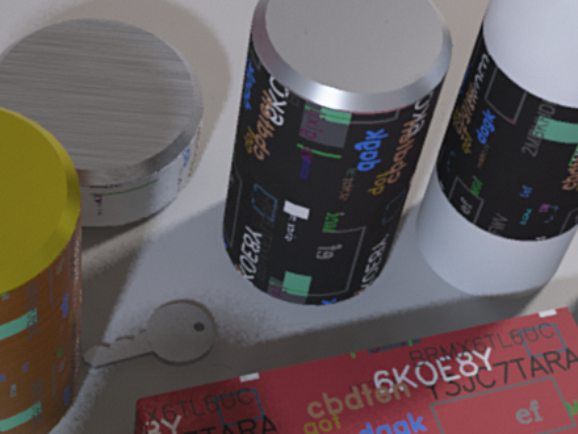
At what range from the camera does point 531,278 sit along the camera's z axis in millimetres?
527

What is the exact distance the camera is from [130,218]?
0.528 m

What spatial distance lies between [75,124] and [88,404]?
10.6 centimetres

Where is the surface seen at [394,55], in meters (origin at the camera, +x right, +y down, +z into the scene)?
(0.034, -0.051, 0.437)

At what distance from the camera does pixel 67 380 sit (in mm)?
462

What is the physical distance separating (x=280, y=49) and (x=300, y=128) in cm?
2.6

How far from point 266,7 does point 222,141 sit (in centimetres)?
12.9

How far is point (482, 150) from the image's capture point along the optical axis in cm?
47.7

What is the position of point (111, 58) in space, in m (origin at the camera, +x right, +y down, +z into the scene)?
(-0.070, -0.062, 0.537)

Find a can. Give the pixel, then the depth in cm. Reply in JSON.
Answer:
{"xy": [330, 129], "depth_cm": 43.4}

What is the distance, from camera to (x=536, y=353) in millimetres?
492

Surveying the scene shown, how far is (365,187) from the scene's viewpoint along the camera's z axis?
46.0 cm

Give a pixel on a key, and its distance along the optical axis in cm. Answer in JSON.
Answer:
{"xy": [162, 339], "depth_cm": 50.2}

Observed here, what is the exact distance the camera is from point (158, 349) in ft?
1.639

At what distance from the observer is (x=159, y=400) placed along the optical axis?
462 mm
